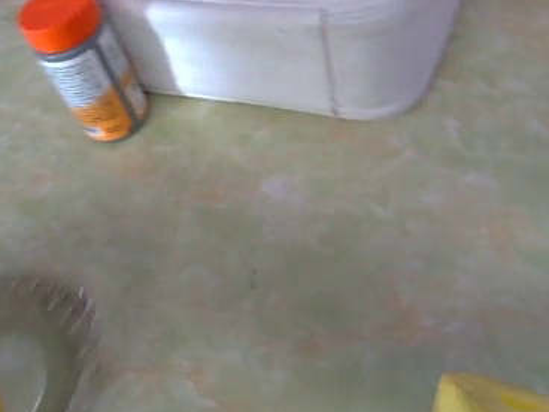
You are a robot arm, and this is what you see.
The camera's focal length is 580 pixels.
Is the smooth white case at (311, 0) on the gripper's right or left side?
right
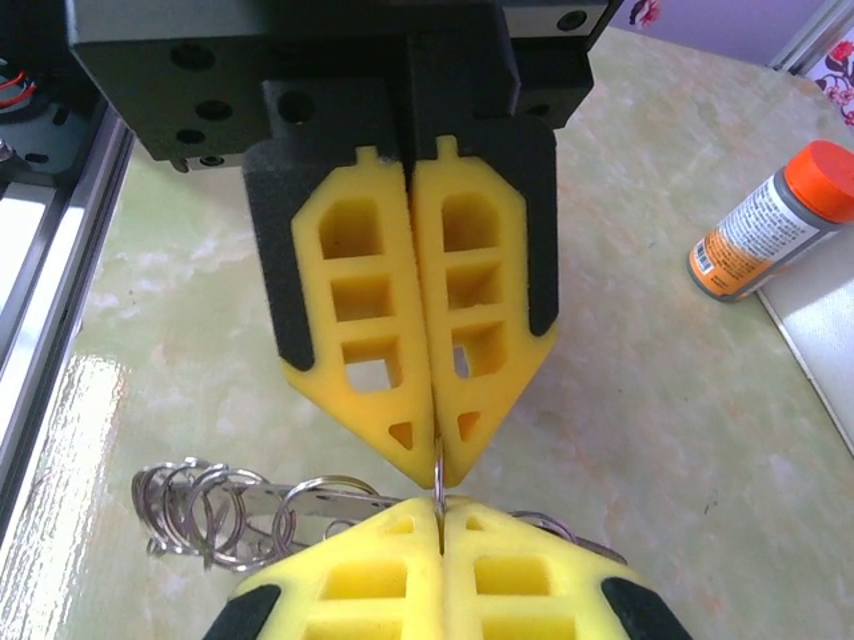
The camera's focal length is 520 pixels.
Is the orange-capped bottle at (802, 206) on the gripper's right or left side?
right
